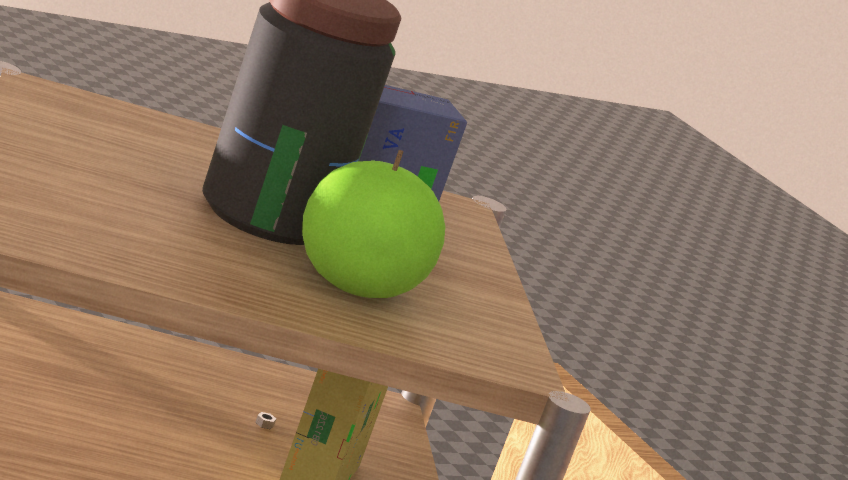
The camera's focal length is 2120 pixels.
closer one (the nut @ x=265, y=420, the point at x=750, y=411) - the nut @ x=265, y=420
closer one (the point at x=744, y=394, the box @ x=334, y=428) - the box @ x=334, y=428
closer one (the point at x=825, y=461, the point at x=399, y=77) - the point at x=825, y=461
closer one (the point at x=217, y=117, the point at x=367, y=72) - the point at x=367, y=72
